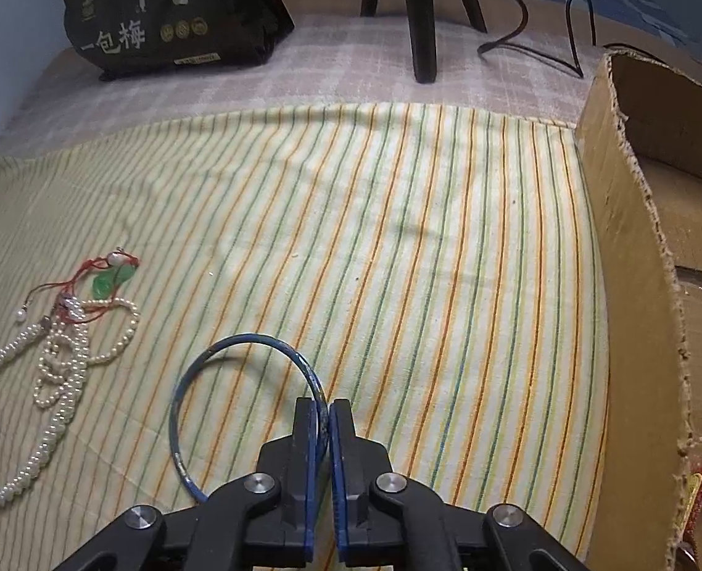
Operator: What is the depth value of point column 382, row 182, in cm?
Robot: 18.4 cm
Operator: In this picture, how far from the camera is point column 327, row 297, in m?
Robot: 0.159 m
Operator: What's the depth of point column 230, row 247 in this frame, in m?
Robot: 0.177 m
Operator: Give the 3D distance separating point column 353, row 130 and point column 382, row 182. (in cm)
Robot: 4.3 cm
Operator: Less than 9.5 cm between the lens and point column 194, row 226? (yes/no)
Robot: No
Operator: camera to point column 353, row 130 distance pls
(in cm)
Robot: 20.2 cm
